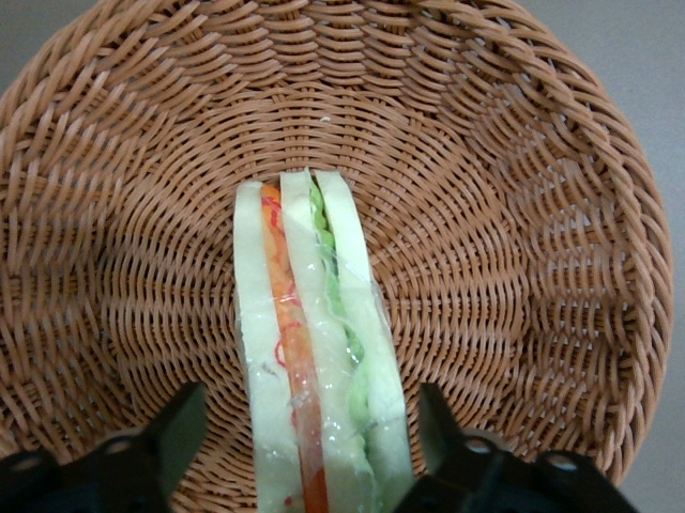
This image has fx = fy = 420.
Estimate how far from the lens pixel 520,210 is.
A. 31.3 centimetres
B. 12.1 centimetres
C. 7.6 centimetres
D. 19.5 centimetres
D. 19.5 centimetres
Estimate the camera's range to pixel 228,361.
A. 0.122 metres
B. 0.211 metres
B. 0.211 metres
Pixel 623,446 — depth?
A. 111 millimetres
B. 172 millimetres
B. 172 millimetres
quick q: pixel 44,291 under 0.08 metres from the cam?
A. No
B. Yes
A. No
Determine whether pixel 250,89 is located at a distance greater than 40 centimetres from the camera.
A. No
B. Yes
A. No
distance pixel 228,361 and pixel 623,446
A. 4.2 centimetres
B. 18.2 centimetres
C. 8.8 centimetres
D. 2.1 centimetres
B. 18.2 centimetres
